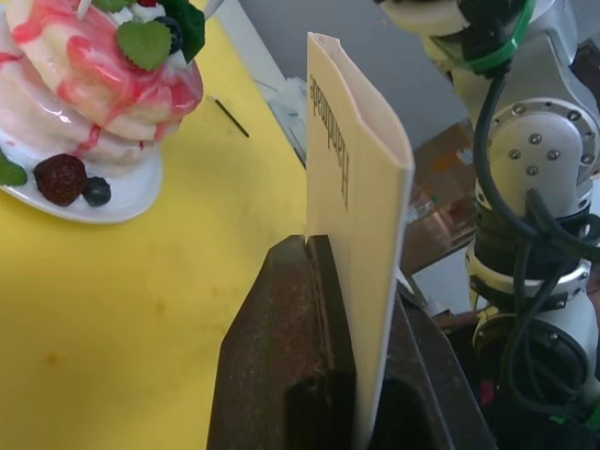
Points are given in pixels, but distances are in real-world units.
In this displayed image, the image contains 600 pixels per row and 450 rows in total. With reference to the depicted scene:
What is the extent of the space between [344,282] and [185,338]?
0.162 m

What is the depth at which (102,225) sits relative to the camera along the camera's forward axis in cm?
20.2

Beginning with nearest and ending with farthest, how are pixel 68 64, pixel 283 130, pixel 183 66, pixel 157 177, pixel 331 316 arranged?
1. pixel 331 316
2. pixel 68 64
3. pixel 183 66
4. pixel 157 177
5. pixel 283 130

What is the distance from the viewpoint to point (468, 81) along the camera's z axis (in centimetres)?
21.1

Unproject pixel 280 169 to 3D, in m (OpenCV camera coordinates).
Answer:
(-0.019, -0.054, 0.423)

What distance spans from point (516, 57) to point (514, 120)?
0.099ft

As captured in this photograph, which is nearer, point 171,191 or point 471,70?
point 471,70

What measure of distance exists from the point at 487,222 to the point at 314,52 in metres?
0.192

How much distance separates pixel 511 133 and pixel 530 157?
0.015 m

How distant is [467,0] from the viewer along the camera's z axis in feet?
0.518

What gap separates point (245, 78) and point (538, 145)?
33.8cm

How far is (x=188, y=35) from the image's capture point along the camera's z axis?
18.1 centimetres

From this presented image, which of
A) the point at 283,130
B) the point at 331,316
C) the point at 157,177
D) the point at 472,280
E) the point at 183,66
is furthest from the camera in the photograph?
the point at 283,130

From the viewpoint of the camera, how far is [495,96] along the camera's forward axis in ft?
0.667

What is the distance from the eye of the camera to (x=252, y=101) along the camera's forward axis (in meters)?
0.458

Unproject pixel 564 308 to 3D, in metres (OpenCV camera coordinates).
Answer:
(0.162, 0.051, 0.271)

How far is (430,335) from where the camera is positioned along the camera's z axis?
6.8cm

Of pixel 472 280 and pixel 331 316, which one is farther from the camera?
pixel 472 280

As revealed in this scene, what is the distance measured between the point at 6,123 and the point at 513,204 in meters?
0.244

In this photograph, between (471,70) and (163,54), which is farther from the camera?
(471,70)

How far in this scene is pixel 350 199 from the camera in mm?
64

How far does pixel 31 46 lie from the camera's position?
0.498ft

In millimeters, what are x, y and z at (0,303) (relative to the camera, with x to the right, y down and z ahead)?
(-103, 27, 144)
